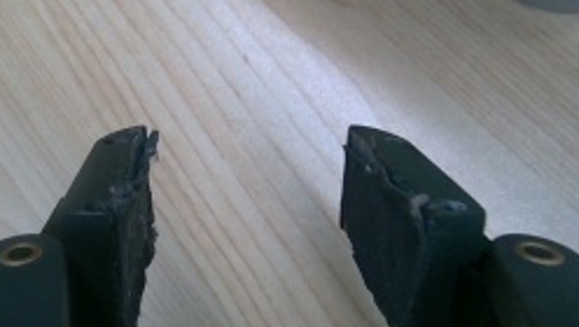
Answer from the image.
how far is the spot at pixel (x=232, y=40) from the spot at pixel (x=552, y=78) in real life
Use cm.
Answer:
Straight line: 8.9 cm.
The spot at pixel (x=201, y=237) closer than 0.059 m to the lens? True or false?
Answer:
False
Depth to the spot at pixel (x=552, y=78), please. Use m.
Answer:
Approximately 0.146 m.
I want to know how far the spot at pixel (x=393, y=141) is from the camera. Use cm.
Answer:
The depth is 9.6 cm.
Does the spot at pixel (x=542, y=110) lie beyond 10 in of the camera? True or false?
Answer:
False
